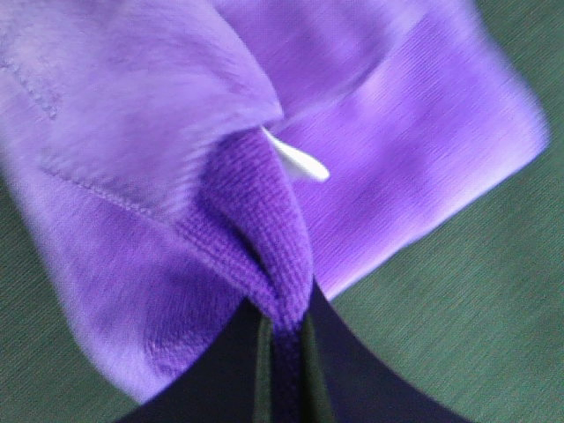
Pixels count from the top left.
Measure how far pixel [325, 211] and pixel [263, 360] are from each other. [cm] 10.0 cm
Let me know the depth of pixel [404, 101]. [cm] 18.0 cm
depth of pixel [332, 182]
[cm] 17.4 cm
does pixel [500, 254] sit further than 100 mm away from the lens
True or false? true
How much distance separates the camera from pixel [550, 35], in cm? 19.5 cm
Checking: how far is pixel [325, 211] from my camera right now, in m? 0.173 m
